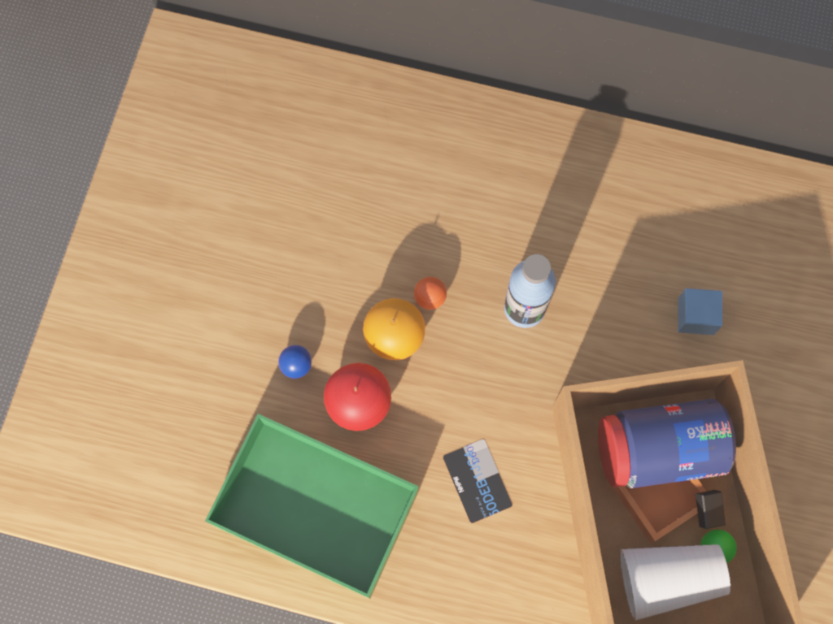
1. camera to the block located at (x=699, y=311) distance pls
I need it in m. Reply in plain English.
The depth is 1.38 m.
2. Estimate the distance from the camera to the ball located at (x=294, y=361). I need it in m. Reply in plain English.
It's about 1.37 m away.
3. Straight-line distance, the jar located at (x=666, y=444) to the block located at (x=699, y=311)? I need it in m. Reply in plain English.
The distance is about 0.20 m.
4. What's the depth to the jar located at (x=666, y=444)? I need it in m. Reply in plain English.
Maybe 1.26 m.
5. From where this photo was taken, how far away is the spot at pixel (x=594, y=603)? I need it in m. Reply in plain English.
1.28 m or so.
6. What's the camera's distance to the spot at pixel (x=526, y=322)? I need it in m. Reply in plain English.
Estimated at 1.40 m.
